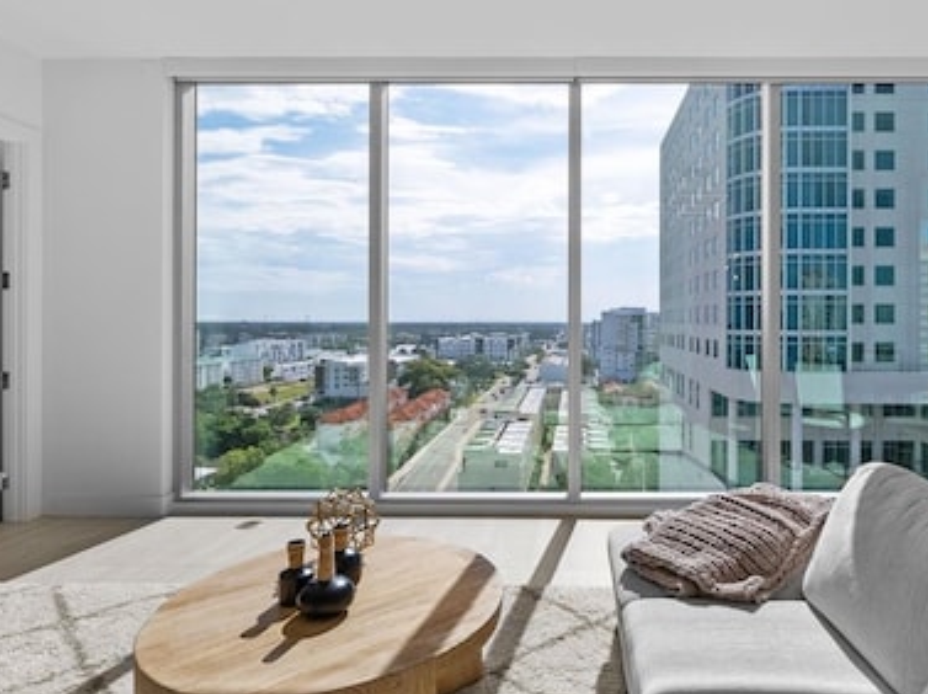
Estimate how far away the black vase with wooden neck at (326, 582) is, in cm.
192.0
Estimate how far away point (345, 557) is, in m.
2.172
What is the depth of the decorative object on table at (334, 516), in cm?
230.3
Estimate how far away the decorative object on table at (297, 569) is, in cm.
201.2
